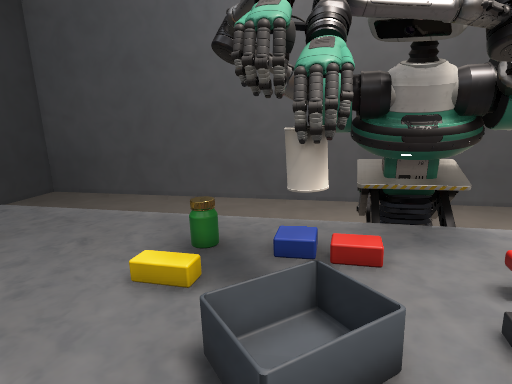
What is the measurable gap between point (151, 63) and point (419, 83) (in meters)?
4.05

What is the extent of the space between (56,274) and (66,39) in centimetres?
492.6

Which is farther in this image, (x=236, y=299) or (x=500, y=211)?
(x=500, y=211)

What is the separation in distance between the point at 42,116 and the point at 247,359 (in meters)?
5.64

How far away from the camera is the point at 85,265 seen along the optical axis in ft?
2.07

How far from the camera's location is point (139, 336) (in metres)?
0.42

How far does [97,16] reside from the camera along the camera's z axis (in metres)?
4.25

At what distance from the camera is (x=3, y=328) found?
0.44 metres

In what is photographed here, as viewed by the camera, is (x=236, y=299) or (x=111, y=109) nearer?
(x=236, y=299)

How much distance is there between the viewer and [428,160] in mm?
898

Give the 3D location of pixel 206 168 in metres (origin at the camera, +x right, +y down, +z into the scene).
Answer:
(-0.641, -0.304, 4.313)

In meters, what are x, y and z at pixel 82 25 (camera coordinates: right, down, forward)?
(-2.259, -2.168, 4.334)

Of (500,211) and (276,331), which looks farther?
(500,211)

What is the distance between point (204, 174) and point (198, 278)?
3.84 meters

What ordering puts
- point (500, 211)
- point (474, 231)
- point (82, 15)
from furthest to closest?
point (82, 15) > point (500, 211) > point (474, 231)

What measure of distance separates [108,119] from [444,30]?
4.59m

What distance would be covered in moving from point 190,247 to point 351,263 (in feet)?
1.07

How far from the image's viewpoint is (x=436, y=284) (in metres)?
0.52

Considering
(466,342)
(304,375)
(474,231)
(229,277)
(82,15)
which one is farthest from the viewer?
(82,15)

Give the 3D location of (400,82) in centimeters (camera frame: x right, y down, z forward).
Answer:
(34.7, -26.3, 80.0)

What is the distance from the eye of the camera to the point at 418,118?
807mm

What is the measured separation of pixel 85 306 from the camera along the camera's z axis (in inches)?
19.32

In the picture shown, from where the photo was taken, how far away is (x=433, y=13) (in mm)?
518
